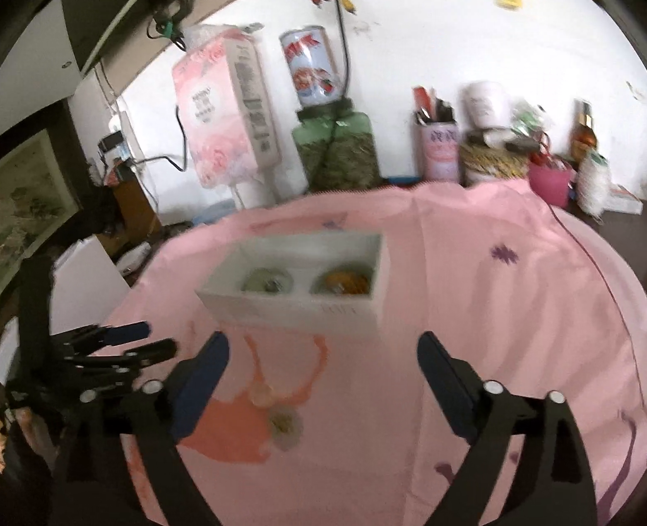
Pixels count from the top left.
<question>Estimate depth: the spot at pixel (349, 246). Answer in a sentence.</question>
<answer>The estimated depth of the spot at pixel (349, 246) from the camera is 26.4 cm.</answer>
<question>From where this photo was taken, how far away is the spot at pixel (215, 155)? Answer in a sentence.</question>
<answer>The spot at pixel (215, 155) has a depth from the camera of 35.9 cm.</answer>
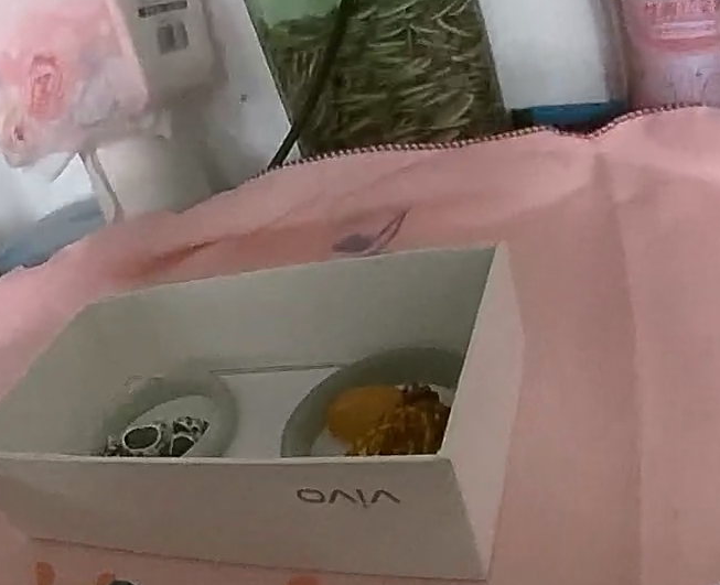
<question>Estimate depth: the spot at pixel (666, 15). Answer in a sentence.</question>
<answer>The estimated depth of the spot at pixel (666, 15) from the camera is 28.4 cm.</answer>
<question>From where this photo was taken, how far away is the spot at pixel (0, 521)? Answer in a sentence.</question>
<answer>The spot at pixel (0, 521) has a depth from the camera of 24.8 cm.</answer>
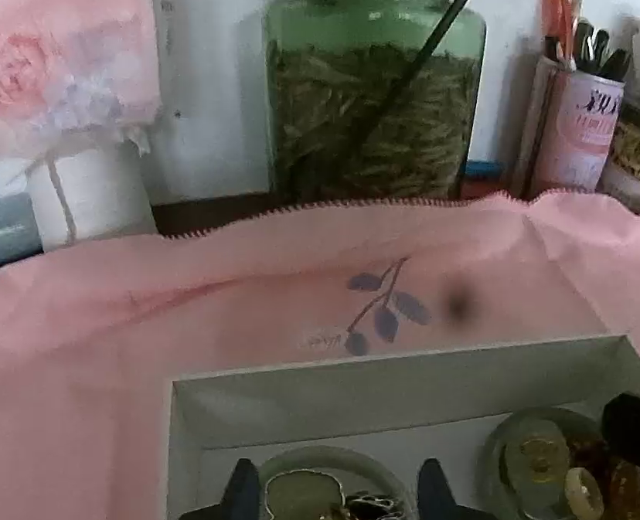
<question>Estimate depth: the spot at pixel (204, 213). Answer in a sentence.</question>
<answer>The estimated depth of the spot at pixel (204, 213) from the camera is 33.3 cm.</answer>
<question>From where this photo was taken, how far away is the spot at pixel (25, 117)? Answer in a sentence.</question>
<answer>The spot at pixel (25, 117) has a depth from the camera of 18.2 cm.</answer>
